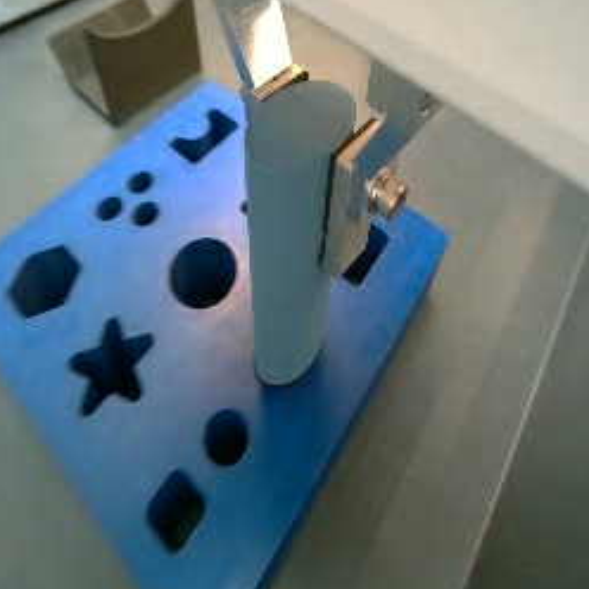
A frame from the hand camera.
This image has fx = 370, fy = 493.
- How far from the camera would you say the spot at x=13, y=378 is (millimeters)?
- about 194 mm
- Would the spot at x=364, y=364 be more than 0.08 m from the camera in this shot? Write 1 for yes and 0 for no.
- 1
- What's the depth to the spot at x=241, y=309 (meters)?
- about 0.219 m
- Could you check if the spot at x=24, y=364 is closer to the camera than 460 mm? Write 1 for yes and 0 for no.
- 1
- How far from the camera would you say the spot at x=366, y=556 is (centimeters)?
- about 20.7 cm
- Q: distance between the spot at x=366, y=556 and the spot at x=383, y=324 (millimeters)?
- about 98 mm
